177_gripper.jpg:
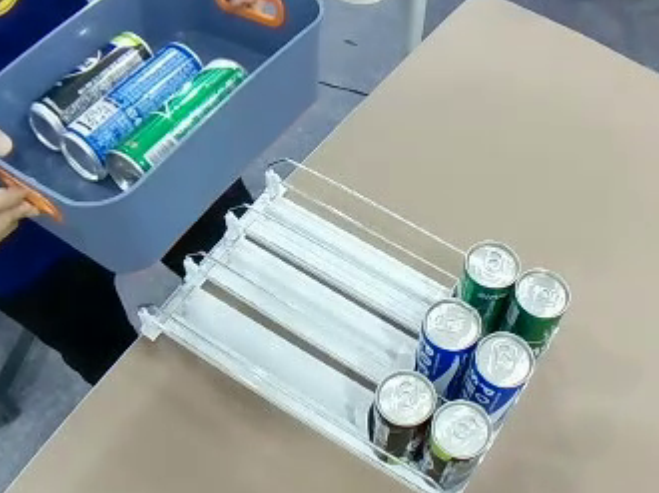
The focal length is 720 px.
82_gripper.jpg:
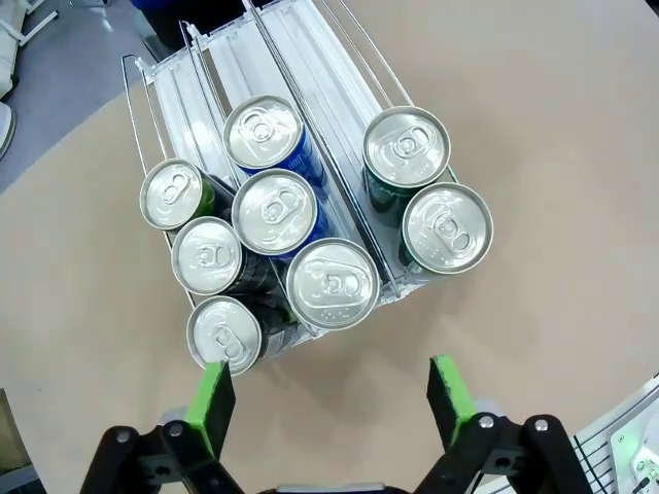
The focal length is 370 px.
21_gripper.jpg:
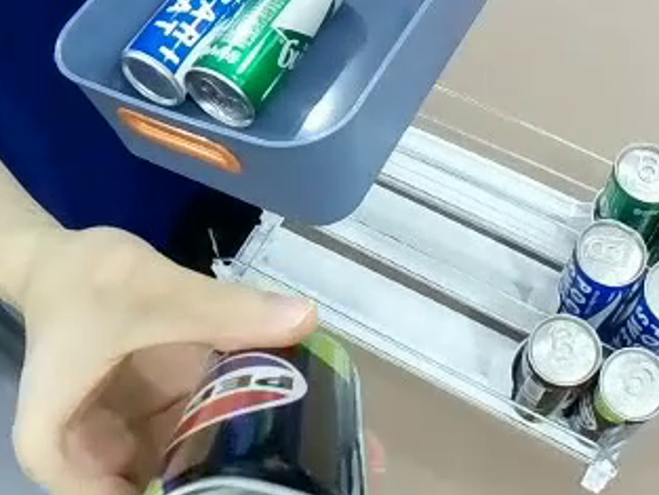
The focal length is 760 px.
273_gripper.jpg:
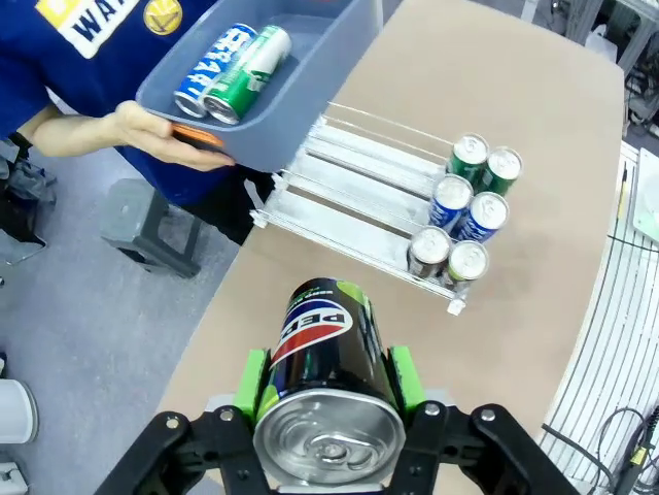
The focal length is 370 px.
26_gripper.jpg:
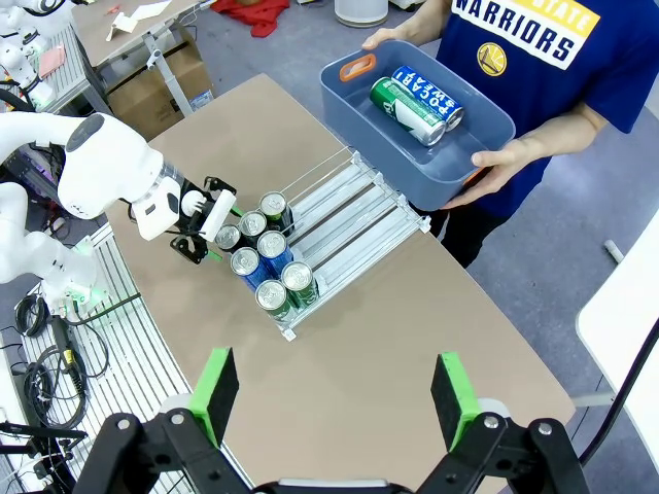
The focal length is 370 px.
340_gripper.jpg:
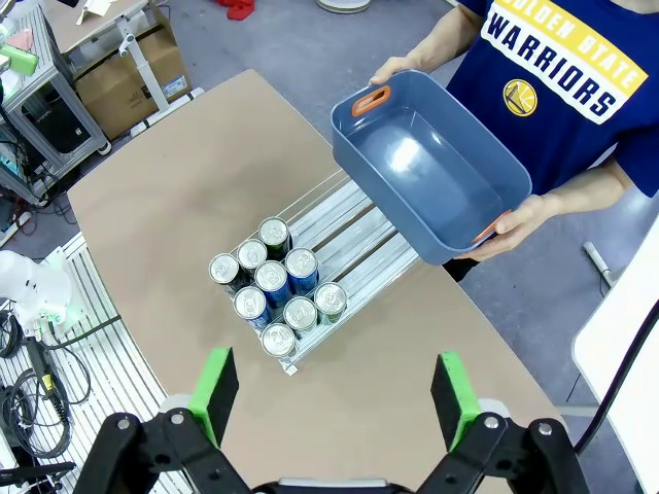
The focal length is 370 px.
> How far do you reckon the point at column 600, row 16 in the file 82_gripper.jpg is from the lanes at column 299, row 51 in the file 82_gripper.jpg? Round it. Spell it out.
Forty-two centimetres
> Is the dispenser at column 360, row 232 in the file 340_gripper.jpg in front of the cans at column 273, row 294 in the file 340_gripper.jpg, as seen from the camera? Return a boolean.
False
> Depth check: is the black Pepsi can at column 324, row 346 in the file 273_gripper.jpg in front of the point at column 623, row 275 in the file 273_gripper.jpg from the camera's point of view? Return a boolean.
True
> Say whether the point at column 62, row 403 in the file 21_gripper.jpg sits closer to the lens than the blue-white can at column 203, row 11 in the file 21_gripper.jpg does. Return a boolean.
True
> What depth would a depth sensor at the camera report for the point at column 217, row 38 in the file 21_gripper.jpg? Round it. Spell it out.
Forty-five centimetres
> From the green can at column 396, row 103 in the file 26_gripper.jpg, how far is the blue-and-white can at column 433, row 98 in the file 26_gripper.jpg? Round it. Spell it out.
Six centimetres
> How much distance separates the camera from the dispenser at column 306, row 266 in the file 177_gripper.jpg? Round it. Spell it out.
Eighty-one centimetres
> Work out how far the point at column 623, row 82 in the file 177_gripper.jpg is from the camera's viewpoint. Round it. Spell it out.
Ninety-nine centimetres
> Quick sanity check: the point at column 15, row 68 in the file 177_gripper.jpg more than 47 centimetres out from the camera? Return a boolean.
True
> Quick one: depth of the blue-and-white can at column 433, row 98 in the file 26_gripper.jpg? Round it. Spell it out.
Fifty-six centimetres
